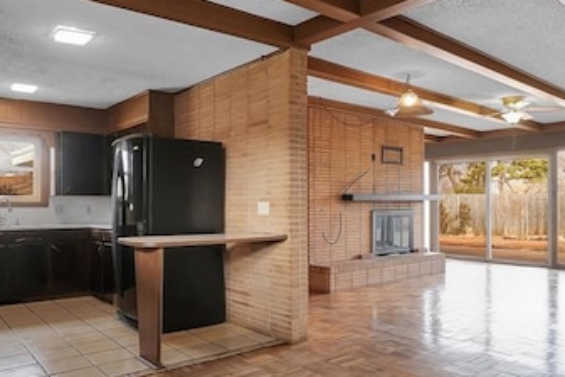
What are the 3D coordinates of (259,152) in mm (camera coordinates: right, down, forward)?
(-193, -322, 4416)

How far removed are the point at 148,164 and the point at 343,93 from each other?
3.01m

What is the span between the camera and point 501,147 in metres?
9.03

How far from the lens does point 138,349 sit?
387 centimetres

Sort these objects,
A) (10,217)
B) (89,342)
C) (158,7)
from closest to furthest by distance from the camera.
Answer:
1. (158,7)
2. (89,342)
3. (10,217)

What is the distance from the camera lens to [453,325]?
4462mm

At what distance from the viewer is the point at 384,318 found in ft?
15.7

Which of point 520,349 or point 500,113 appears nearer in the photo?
point 520,349

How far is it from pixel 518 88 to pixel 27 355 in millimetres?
5541

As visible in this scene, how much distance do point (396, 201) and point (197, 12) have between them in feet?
17.4

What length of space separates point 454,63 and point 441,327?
249 cm

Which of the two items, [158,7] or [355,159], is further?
[355,159]

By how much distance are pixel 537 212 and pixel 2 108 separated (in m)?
9.14

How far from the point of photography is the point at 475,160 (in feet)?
31.1

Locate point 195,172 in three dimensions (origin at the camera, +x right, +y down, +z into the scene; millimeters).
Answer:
(-821, -147, 4727)

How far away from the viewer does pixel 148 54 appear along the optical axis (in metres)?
4.49

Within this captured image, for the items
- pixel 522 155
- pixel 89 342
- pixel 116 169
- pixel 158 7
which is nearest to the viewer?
pixel 158 7

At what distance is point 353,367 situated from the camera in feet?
11.0

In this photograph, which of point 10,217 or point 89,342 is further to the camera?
point 10,217

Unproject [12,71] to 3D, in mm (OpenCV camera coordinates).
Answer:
(-2669, -1155, 5012)

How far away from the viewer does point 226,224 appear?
4.92 m

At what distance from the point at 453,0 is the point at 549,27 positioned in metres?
1.08

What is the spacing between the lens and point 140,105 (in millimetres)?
5863
